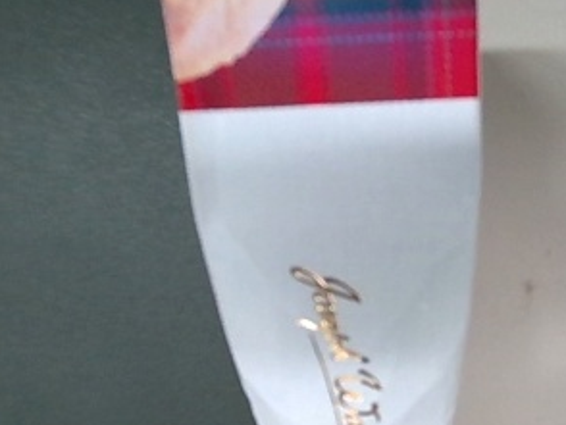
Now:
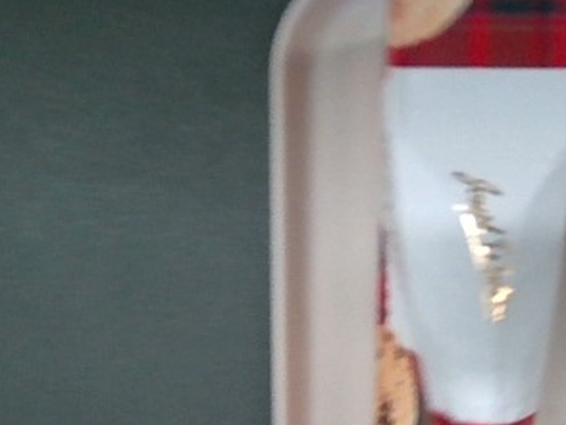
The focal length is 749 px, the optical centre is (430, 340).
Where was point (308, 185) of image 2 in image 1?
hidden
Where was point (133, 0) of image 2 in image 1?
out of view
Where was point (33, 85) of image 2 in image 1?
[47, 10]
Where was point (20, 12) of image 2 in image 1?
out of view
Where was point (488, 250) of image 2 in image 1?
moved
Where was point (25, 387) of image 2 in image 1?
[66, 321]
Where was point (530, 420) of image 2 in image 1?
moved
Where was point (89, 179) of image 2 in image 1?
[111, 104]
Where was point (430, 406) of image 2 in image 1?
moved
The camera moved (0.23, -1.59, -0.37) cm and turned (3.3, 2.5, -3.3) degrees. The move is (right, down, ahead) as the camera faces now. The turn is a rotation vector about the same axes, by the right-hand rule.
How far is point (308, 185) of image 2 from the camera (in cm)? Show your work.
Match in image 1: hidden, so can't triangulate
Depth by eye ~ 24.1 cm
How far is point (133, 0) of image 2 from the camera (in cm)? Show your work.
Match in image 1: out of view, so can't triangulate
Depth by eye ~ 23.3 cm
